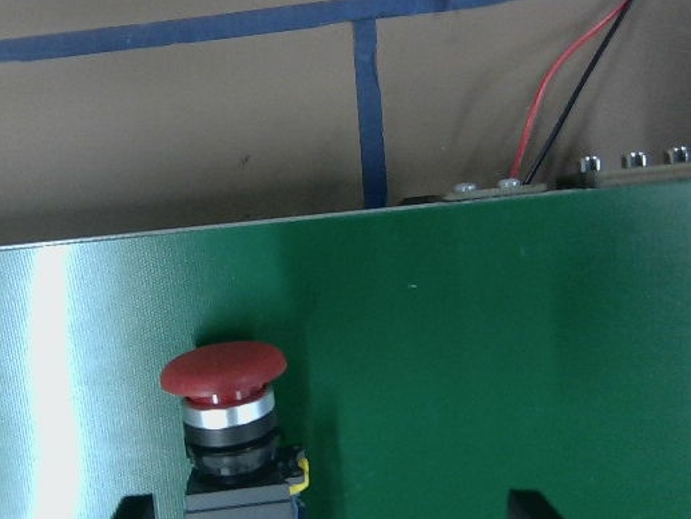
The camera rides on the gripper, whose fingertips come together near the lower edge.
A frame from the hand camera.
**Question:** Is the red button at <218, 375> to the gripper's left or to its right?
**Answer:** For the red button at <218, 375>, it's left.

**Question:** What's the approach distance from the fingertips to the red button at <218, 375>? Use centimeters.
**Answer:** Approximately 2.6 centimeters.

